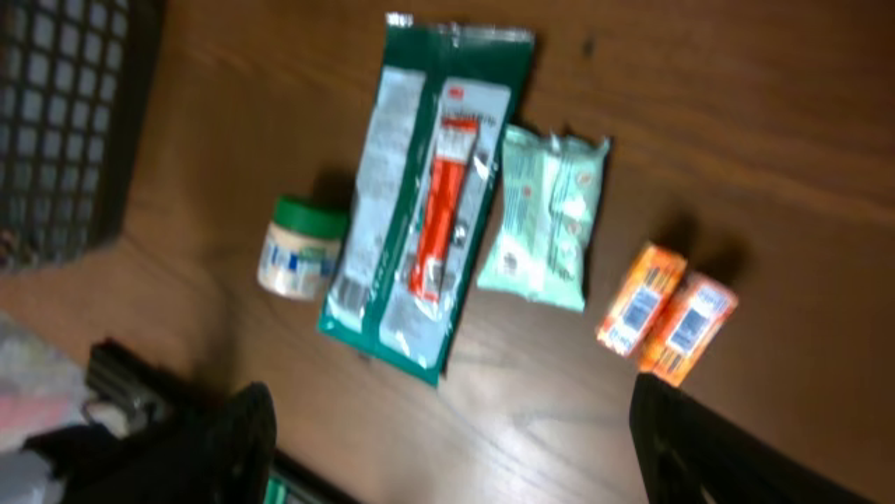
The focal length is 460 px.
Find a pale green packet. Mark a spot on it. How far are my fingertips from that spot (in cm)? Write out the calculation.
Where the fingertips would meet: pixel (442, 417), depth ≈ 9.5 cm
Pale green packet: pixel (533, 270), depth ≈ 35.1 cm
Forward = object depth - fingertip depth = 35.1 - 9.5 = 25.6 cm
Right of the fingertips ≈ 7.0 cm
Down from the fingertips ≈ -1.9 cm
Distance = √(forward² + right² + down²) = √(25.6² + 7.0² + (-1.9)²) = 26.6 cm
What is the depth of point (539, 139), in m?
0.362
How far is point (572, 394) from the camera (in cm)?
36.8
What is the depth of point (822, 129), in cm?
29.6
